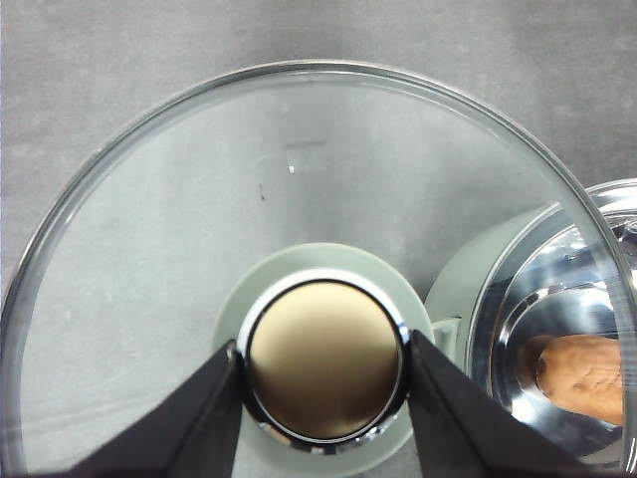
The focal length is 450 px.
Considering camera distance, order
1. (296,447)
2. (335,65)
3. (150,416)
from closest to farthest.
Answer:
(150,416) → (296,447) → (335,65)

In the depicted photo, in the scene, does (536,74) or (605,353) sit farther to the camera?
(536,74)

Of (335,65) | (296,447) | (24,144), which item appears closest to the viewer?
(296,447)

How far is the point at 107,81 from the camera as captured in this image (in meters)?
0.430

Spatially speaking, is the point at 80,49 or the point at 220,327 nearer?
the point at 220,327

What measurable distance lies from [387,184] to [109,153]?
275 millimetres

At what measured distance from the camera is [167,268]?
0.393m

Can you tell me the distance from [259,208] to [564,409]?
0.282 m

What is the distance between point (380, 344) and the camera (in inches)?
4.37

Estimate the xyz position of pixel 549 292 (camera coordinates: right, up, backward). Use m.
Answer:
(0.153, -0.038, -0.318)

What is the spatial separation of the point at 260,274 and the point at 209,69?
0.365 metres

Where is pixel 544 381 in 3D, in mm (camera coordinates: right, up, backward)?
(143, -96, -304)

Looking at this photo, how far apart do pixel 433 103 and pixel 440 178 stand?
22.5 centimetres

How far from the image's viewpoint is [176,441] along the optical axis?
2.99 inches

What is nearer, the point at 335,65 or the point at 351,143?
the point at 335,65

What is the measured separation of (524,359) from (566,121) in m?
0.239

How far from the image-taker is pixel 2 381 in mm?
162

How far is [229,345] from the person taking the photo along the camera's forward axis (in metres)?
0.117

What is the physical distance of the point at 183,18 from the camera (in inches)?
17.56

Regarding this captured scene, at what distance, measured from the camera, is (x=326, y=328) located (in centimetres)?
11.2

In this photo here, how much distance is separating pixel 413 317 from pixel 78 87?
16.96 inches

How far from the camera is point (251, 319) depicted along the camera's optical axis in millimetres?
114

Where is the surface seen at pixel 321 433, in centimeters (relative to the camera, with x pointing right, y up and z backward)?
(-0.2, -4.7, -10.9)
